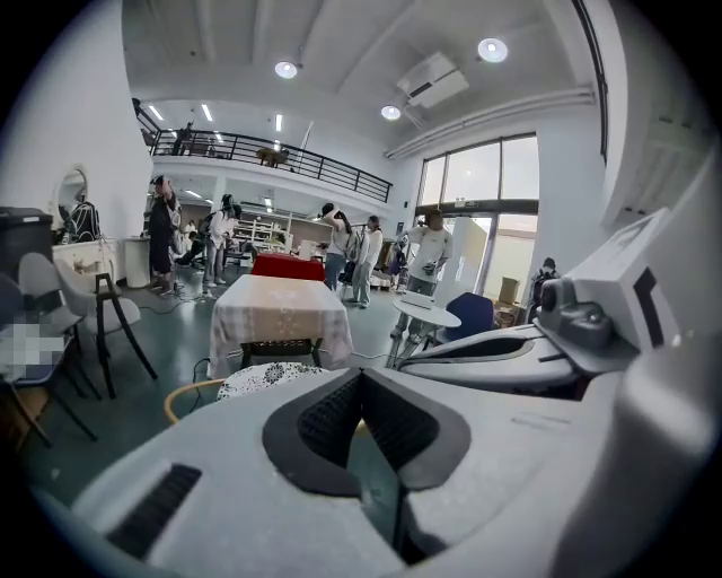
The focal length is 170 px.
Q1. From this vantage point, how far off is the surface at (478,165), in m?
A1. Somewhere near 3.15 m.

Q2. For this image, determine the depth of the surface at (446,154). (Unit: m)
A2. That's 3.84 m.

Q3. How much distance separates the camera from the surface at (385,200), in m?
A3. Close to 5.55 m.

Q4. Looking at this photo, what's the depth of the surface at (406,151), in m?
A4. I'd estimate 4.46 m.

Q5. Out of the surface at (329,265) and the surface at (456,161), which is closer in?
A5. The surface at (329,265) is nearer the lens.

